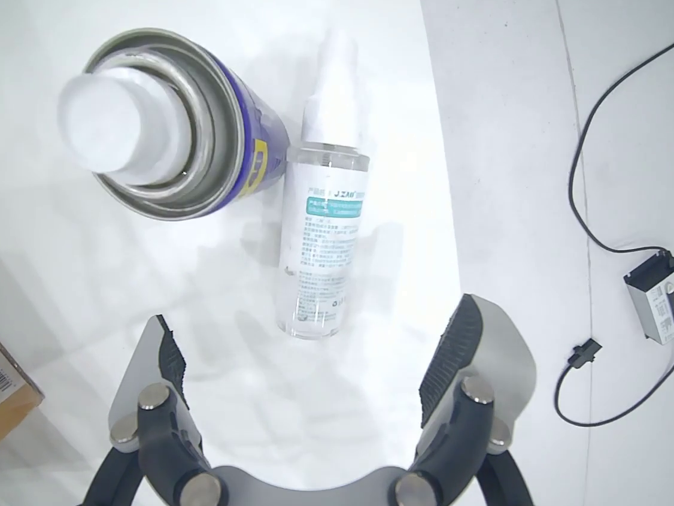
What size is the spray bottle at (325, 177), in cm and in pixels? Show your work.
Actual size ~ 15.5 cm
Edge pixels: (310, 338), (340, 31)
Apparent size = sqrt((340 - 310)**2 + (338 - 31)**2) = 308 px
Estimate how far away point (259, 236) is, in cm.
17.6
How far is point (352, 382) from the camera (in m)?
0.217
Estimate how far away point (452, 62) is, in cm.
58.0
